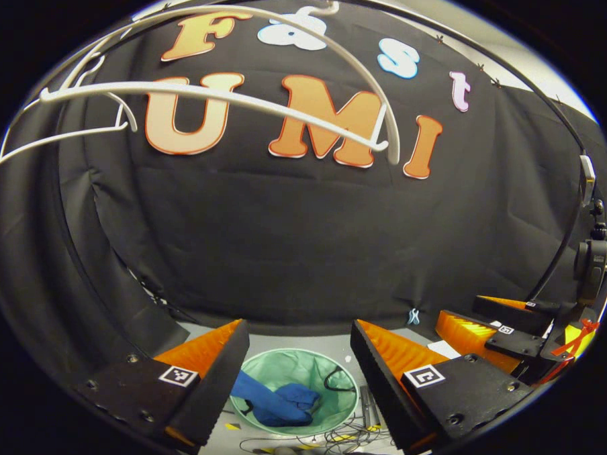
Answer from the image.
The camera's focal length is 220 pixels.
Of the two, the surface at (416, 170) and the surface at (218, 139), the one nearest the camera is the surface at (218, 139).
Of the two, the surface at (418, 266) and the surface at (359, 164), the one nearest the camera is the surface at (359, 164).
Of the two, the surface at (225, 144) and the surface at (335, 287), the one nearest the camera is the surface at (225, 144).
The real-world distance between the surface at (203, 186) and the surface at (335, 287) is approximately 27.7 inches.
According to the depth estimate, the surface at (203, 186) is 22.5 inches from the camera.
